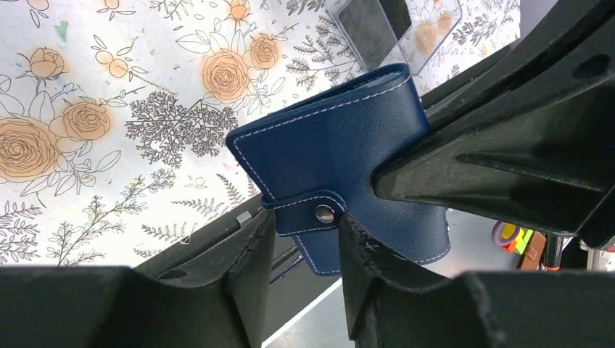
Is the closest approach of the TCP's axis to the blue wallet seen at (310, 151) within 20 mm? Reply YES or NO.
NO.
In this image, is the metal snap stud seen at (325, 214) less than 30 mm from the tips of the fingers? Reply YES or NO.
YES.
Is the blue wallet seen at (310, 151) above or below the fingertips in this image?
Above.
